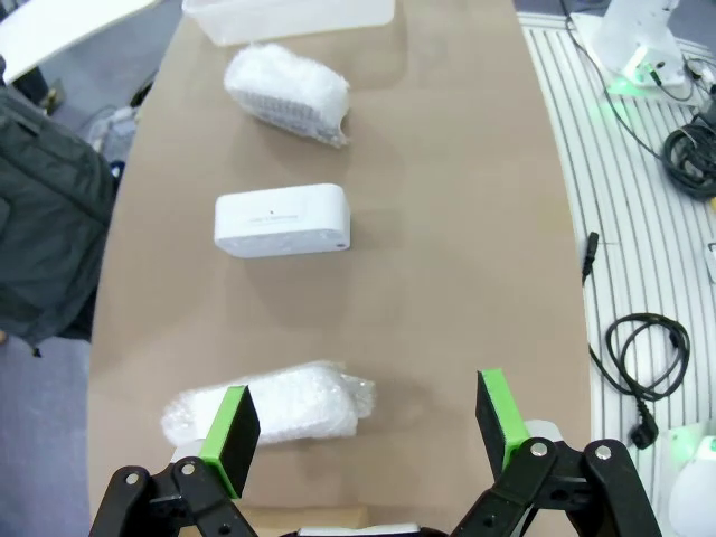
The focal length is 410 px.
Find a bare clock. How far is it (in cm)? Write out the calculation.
Position in the image: (282, 219)
Endpoints: (214, 227), (350, 215)
Size in the image = sqrt((350 - 214)^2 + (227 - 215)^2) = 137 px
True size ≈ 13.7 cm
Distance = focal length * true size / size in the image = 410 * 13.7 / 137 = 41.0 cm
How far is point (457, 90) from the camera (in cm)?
48.4
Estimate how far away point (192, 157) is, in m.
0.51
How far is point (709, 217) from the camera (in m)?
0.52
